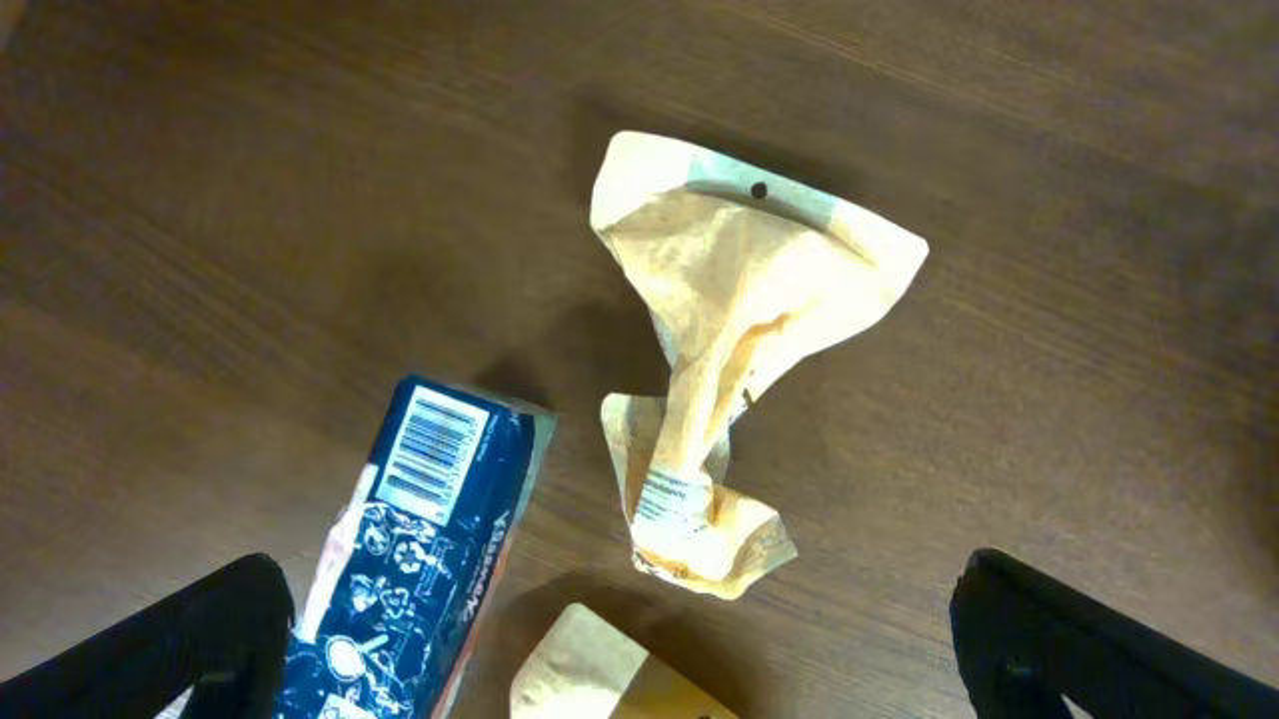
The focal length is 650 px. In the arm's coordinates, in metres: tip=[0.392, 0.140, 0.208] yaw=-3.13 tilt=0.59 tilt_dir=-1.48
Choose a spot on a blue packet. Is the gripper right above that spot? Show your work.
Blue packet: at (420, 536)
Spot straight below the gripper: (660, 505)
Gap right in the image: about -0.089 m
Gap up in the image: about -0.013 m
Image right, in the arm's axes = (cos(yaw), sin(yaw)) = (cos(-3.13), sin(-3.13)) = (-1.000, -0.012)
Image up, in the arm's axes = (-sin(yaw), cos(yaw)) = (0.012, -1.000)
Move = gap right * image right + gap up * image up = -0.089 * (-1.000, -0.012) + (-0.013) * (0.012, -1.000) = (0.089, 0.014) m
Goal = tip + move = (0.392, 0.140) + (0.089, 0.014) = (0.481, 0.154) m
Distance to move = sqrt(0.089^2 + 0.014^2) = 0.090 m
Lined up (within 0.02 m)? 0.090 >= 0.02, so no
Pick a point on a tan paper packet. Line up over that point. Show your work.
Tan paper packet: at (766, 268)
Spot straight below the gripper: (660, 505)
Gap right in the image: about 0.043 m
Gap up in the image: about 0.095 m
Image right, in the arm's axes = (cos(yaw), sin(yaw)) = (cos(-3.13), sin(-3.13)) = (-1.000, -0.012)
Image up, in the arm's axes = (-sin(yaw), cos(yaw)) = (0.012, -1.000)
Move = gap right * image right + gap up * image up = 0.043 * (-1.000, -0.012) + 0.095 * (0.012, -1.000) = (-0.042, -0.096) m
Goal = tip + move = (0.392, 0.140) + (-0.042, -0.096) = (0.350, 0.044) m
Distance to move = sqrt((-0.042)^2 + (-0.096)^2) = 0.105 m
Lined up to begin with (within 0.02 m)? 0.105 >= 0.02, so no
